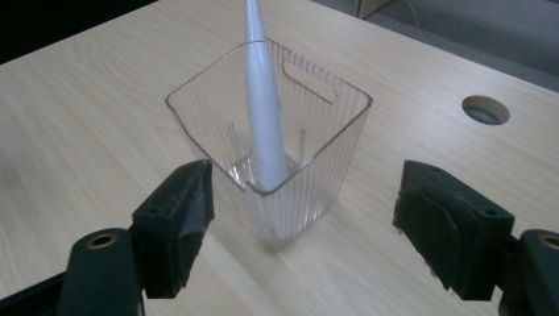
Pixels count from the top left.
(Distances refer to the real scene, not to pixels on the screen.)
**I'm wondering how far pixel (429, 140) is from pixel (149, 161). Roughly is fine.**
approx. 295 millimeters

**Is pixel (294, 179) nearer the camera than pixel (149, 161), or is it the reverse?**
pixel (294, 179)

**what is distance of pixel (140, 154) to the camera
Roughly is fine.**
approx. 305 millimeters

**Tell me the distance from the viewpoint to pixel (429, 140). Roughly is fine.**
approx. 302 millimeters

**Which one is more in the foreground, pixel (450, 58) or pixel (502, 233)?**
pixel (502, 233)

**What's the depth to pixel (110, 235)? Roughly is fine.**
approx. 65 millimeters

